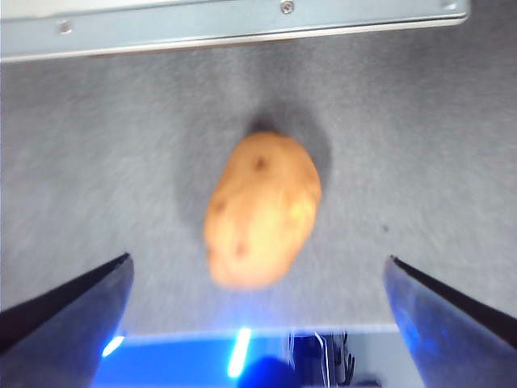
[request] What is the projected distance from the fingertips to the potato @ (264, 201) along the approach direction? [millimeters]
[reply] Close to 64 millimeters.
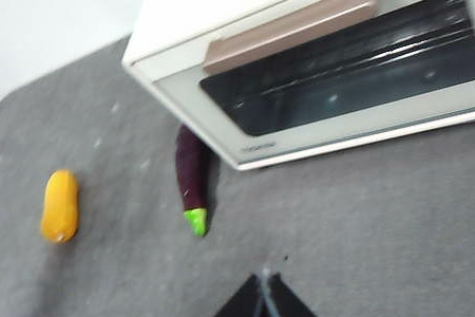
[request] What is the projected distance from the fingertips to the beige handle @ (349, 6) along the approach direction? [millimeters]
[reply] Close to 201 millimeters.
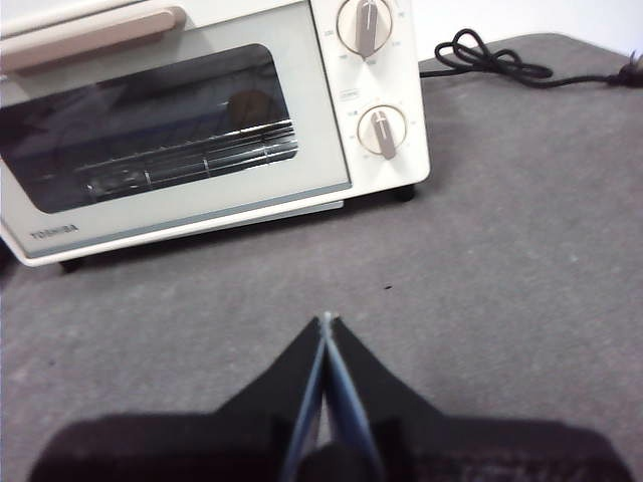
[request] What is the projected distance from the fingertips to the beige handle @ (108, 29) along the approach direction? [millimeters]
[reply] Close to 187 millimeters.
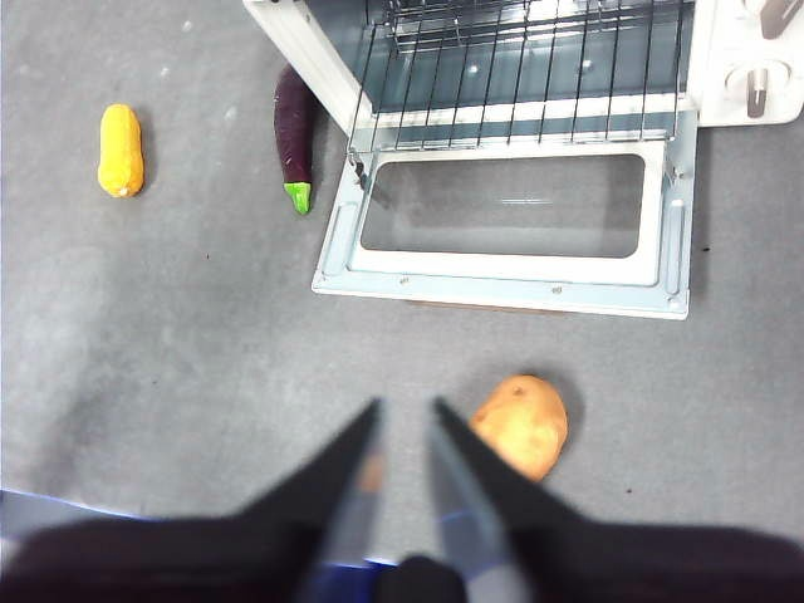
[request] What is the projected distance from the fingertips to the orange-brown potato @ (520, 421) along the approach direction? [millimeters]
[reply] Close to 209 millimeters.
